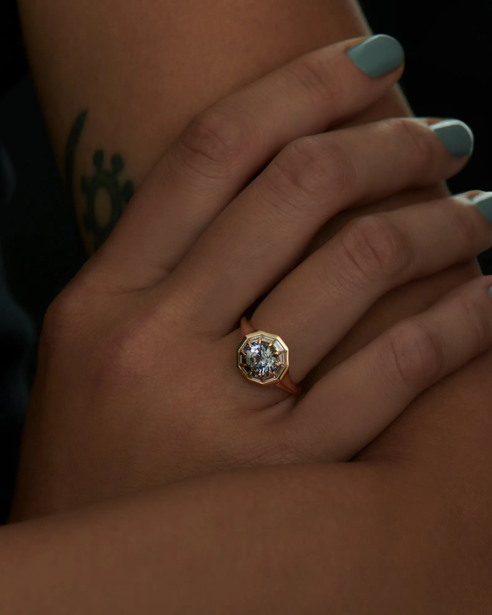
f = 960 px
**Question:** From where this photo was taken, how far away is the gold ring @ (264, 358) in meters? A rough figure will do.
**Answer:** 0.20 m, roughly.

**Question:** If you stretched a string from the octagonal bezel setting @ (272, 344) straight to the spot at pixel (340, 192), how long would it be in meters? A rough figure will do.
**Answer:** I'd say 0.03 m.

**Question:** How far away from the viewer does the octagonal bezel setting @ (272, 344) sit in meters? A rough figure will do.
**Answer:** Close to 0.20 m.

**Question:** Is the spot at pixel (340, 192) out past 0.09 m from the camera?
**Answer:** yes

